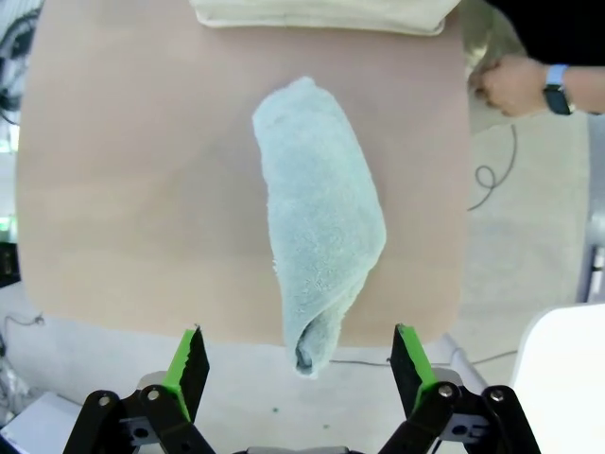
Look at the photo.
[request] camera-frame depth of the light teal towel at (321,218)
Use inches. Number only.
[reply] 8.4
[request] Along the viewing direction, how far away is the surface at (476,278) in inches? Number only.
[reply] 50.5
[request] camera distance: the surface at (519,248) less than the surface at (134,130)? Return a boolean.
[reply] false
